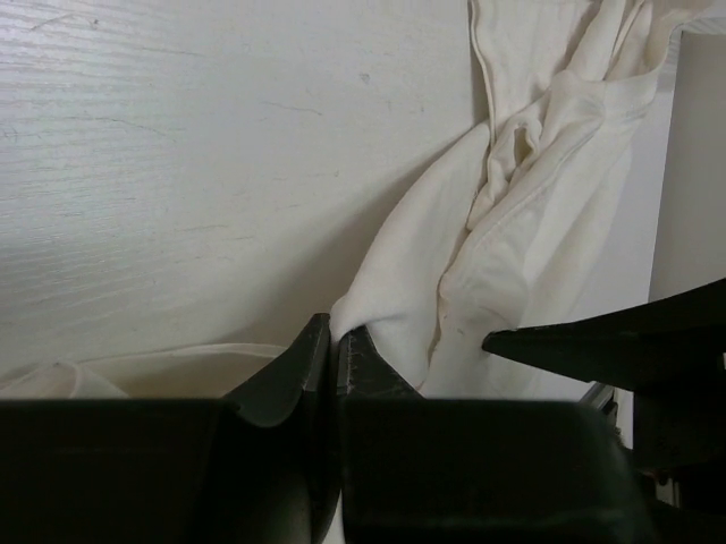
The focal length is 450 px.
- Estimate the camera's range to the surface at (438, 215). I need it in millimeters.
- Around 209 millimeters
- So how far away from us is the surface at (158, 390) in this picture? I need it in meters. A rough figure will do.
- Around 0.14 meters
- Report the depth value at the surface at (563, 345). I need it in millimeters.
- Around 212 millimeters
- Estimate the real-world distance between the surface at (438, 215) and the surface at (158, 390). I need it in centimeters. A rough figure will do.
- Around 14 centimeters
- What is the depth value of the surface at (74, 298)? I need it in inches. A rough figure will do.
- Around 5 inches
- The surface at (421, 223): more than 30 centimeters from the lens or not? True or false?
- False
